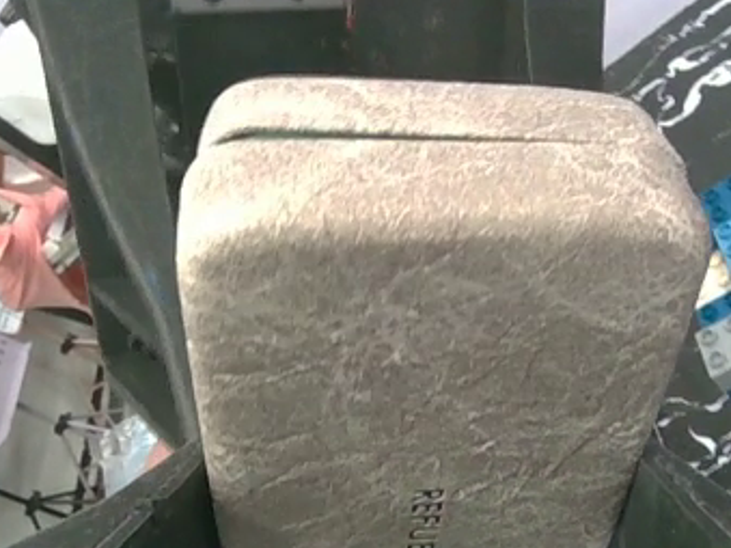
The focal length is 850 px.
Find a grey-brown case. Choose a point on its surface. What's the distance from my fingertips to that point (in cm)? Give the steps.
Where the fingertips would meet: at (426, 455), depth ≈ 14.9 cm
Grey-brown case: at (440, 279), depth ≈ 10.0 cm
Ahead = object depth - fingertip depth = 10.0 - 14.9 = -4.9 cm
Right of the fingertips ≈ 0.2 cm
Down from the fingertips ≈ -2.7 cm
Total distance = √(ahead² + right² + down²) = √((-4.9)² + 0.2² + (-2.7)²) = 5.6 cm
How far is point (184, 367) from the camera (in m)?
0.161
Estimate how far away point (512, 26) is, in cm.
20.3
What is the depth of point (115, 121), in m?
0.172
